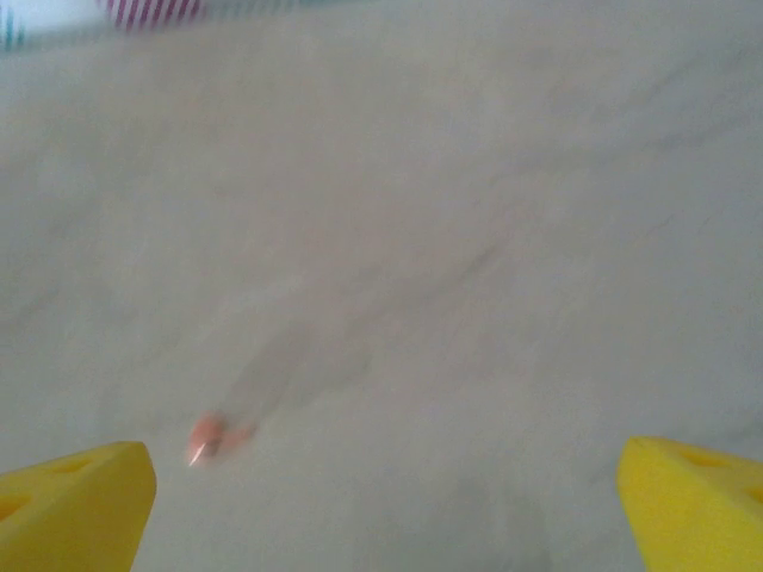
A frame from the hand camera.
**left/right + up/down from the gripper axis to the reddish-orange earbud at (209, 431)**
left by 9.1 cm, down by 10.7 cm

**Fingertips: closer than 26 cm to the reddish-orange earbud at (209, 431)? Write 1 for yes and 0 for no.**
1

